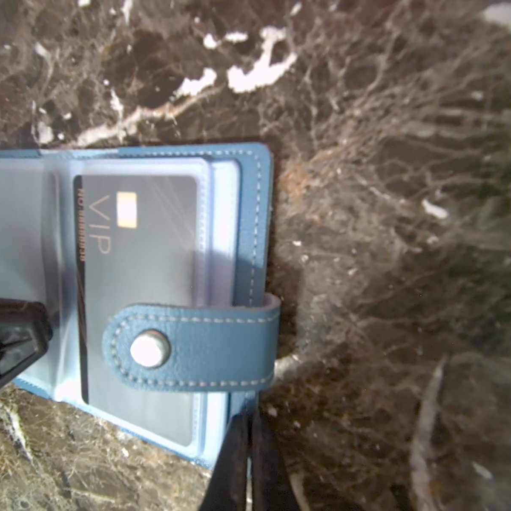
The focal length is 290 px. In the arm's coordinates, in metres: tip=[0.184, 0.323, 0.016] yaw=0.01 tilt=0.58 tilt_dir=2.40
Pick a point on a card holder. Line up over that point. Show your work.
Card holder: at (220, 359)
Going straight down, the gripper lands at: (250, 421)
Error right in the image ≈ 0.001 m
Error up in the image ≈ 0.028 m
Image right, in the arm's axes = (cos(yaw), sin(yaw)) = (cos(0.01), sin(0.01)) = (1.000, 0.010)
Image up, in the arm's axes = (-sin(yaw), cos(yaw)) = (-0.010, 1.000)
Move = error right · image right + error up · image up = 0.001 · (1.000, 0.010) + 0.028 · (-0.010, 1.000) = (0.001, 0.028) m
New position = tip + move = (0.184, 0.323) + (0.001, 0.028) = (0.185, 0.351) m
Length of the move = √(0.001² + 0.028²) = 0.028 m
Lined up before moving (within 0.02 m)? 0.028 ≥ 0.02, so no
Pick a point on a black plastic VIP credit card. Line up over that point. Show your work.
Black plastic VIP credit card: at (135, 213)
Going straight down, the gripper lands at: (250, 421)
Error right in the image ≈ -0.035 m
Error up in the image ≈ 0.066 m
Image right, in the arm's axes = (cos(yaw), sin(yaw)) = (cos(0.01), sin(0.01)) = (1.000, 0.010)
Image up, in the arm's axes = (-sin(yaw), cos(yaw)) = (-0.010, 1.000)
Move = error right · image right + error up · image up = -0.035 · (1.000, 0.010) + 0.066 · (-0.010, 1.000) = (-0.036, 0.066) m
New position = tip + move = (0.184, 0.323) + (-0.036, 0.066) = (0.148, 0.389) m
Length of the move = √((-0.036)² + 0.066²) = 0.075 m
Lined up before moving (within 0.02 m)? 0.075 ≥ 0.02, so no
